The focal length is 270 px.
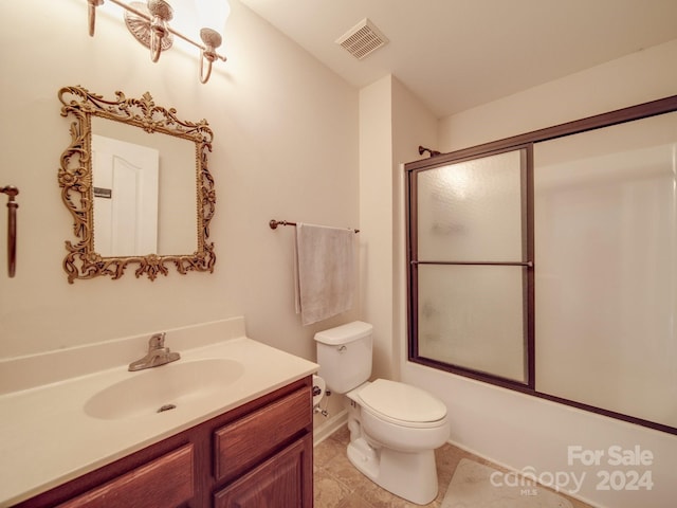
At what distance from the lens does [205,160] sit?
1.20m

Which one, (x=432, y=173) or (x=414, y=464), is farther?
(x=432, y=173)

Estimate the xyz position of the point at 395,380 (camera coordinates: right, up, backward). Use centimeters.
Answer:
(40, -90, -193)

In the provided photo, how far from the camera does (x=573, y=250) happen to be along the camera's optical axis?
6.32 ft

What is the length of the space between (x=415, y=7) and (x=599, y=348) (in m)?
2.32

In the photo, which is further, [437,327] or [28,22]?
[437,327]

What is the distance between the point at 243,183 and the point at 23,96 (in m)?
0.72

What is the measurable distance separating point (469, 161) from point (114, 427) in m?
1.95

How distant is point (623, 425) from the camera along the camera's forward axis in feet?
4.17

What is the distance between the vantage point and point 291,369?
94 cm

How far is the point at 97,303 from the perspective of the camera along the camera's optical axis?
3.07ft

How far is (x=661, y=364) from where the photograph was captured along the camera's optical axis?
5.25 feet

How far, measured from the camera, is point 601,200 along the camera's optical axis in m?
1.86

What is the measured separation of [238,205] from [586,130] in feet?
5.47

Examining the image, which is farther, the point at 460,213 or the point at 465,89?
the point at 465,89

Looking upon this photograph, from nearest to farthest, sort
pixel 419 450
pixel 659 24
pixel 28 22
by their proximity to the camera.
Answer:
pixel 28 22
pixel 419 450
pixel 659 24

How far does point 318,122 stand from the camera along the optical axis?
1752mm

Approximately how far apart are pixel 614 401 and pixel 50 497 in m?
2.64

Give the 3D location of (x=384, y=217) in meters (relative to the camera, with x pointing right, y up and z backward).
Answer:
(0.32, 0.26, -1.92)

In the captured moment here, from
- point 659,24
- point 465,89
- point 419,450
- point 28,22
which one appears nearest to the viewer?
point 28,22

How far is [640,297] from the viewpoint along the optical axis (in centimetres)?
170

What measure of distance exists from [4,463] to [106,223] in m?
0.68

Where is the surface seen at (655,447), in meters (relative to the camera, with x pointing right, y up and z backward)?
(1.41, -0.86, -1.21)
